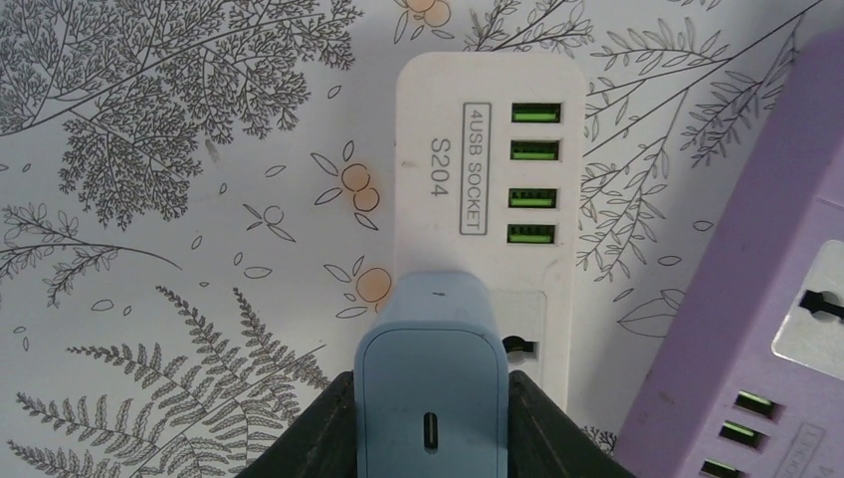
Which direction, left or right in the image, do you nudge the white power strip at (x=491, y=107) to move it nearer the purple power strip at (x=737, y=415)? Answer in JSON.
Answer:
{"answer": "right"}
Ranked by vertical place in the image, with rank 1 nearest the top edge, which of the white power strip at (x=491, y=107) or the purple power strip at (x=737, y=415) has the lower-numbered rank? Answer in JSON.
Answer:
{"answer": "the white power strip"}
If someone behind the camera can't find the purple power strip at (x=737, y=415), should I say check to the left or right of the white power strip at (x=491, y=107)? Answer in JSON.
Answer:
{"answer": "right"}
